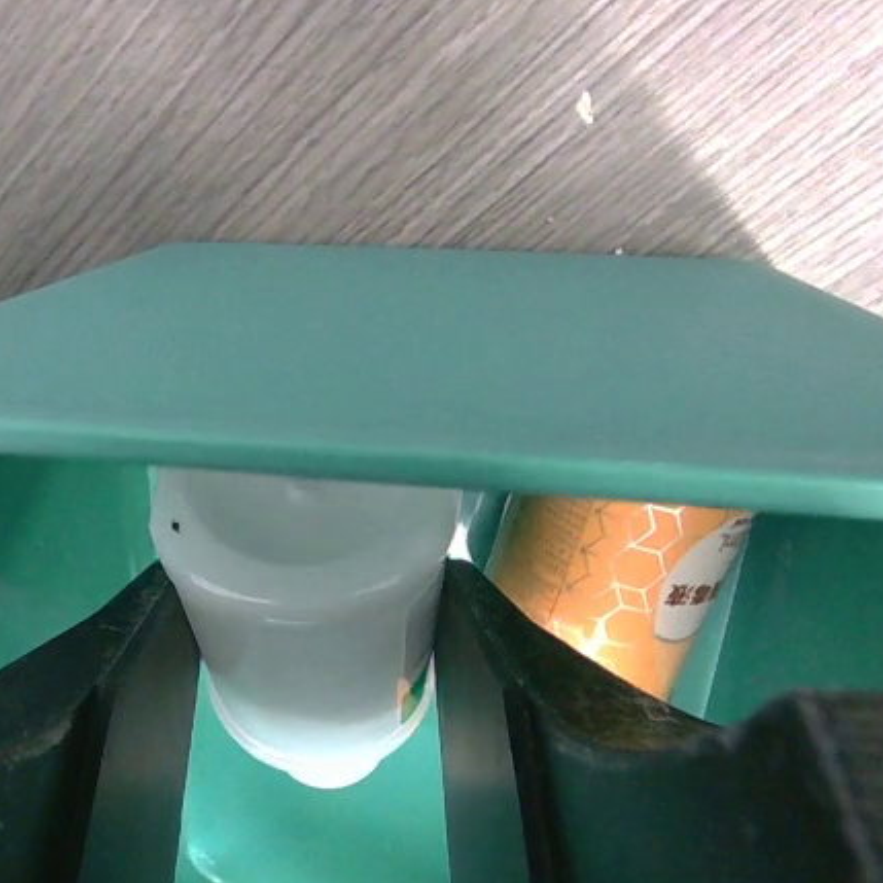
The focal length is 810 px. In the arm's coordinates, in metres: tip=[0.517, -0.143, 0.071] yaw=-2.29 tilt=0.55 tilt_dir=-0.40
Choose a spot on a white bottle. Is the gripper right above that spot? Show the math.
White bottle: pixel (307, 581)
Spot straight below the gripper: (311, 568)
Gap right in the picture ≈ 0.008 m
Gap up in the picture ≈ 0.019 m
Picture right, in the arm's axes = (cos(yaw), sin(yaw)) = (cos(-2.29), sin(-2.29)) = (-0.659, -0.752)
Picture up, in the arm's axes = (-sin(yaw), cos(yaw)) = (0.752, -0.659)
Move = gap right × picture right + gap up × picture up = 0.008 × (-0.659, -0.752) + 0.019 × (0.752, -0.659) = (0.009, -0.019) m
Goal = tip + move = (0.517, -0.143) + (0.009, -0.019) = (0.526, -0.162) m
Length of the move = √(0.009² + (-0.019)²) = 0.021 m
Lined up (within 0.02 m)? 0.021 ≥ 0.02, so no
